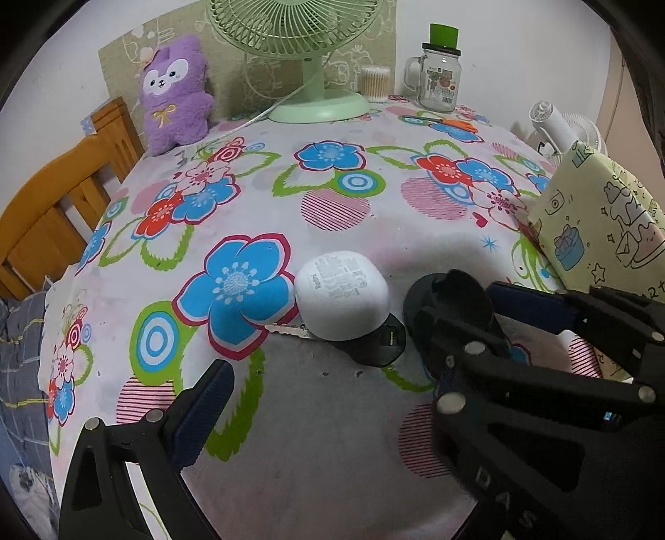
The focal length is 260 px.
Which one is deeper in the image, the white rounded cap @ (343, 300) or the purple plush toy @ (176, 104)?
the purple plush toy

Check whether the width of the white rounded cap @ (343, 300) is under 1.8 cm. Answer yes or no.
no

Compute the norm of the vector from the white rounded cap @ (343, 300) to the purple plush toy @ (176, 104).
~41.6 cm

